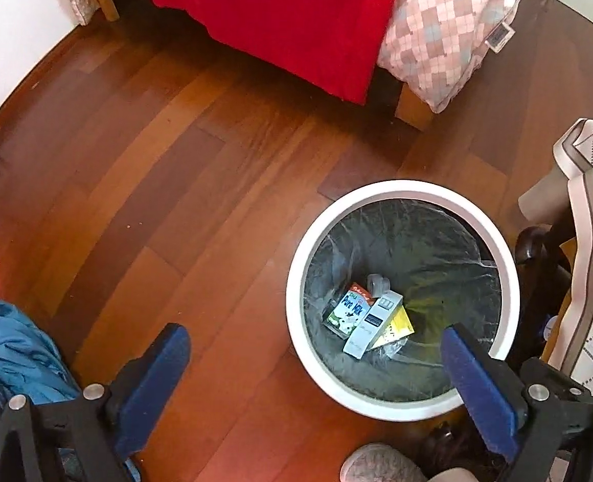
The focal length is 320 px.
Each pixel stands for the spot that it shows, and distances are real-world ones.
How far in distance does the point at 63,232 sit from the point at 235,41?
0.64m

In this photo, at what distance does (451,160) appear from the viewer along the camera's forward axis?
0.64 metres

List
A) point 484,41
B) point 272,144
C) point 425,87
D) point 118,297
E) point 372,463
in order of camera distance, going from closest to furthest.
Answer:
1. point 484,41
2. point 372,463
3. point 425,87
4. point 118,297
5. point 272,144

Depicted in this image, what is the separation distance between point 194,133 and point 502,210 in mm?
746

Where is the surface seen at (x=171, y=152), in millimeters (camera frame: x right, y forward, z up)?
(-300, 685, 209)

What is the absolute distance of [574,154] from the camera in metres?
0.38

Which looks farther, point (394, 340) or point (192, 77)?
point (192, 77)

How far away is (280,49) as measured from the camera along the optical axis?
0.59m

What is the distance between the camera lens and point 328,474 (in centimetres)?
45.6

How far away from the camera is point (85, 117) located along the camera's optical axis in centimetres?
75.8

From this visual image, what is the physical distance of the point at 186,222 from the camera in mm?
625

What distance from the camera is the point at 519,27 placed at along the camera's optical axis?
2.767 feet

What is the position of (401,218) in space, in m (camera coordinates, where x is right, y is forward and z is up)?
(0.127, 0.366, 0.027)

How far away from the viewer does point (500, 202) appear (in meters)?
0.60

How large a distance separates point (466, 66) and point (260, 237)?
19.08 inches

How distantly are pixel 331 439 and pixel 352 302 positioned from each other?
259 mm

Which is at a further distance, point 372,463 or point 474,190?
point 474,190

